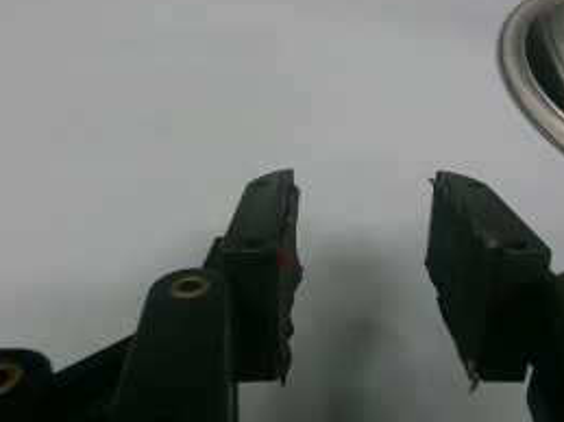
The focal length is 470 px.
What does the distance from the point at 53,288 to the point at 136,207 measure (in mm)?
31

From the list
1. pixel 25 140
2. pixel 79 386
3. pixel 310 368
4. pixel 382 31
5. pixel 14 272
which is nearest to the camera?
pixel 79 386

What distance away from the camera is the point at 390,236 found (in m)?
0.134

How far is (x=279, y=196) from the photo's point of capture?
0.085 m

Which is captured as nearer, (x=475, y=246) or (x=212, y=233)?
(x=475, y=246)

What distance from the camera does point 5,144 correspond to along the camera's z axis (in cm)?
16.6

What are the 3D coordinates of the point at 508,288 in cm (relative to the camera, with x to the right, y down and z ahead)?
(3.3, 1.1, 6.7)

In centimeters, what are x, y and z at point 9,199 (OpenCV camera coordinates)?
(-8.3, -0.4, 15.2)

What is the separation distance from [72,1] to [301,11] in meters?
0.105

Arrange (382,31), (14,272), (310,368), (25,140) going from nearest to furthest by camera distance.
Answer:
(310,368), (14,272), (25,140), (382,31)

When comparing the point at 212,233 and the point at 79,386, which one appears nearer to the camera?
the point at 79,386

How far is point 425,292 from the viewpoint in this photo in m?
0.124

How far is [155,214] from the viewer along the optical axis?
0.475 ft

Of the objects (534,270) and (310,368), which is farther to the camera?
(310,368)

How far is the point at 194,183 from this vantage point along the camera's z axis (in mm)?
151

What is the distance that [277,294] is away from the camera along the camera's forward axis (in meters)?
0.071

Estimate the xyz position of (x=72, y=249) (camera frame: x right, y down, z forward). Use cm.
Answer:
(-5.9, 1.1, 13.9)

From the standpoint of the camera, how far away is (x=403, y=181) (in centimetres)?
14.6

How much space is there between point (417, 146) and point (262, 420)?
0.096 meters

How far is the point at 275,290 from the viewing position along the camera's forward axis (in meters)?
0.070

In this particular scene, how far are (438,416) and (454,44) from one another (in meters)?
0.145

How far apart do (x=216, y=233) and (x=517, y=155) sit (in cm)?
10.0

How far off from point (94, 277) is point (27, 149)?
0.060 metres
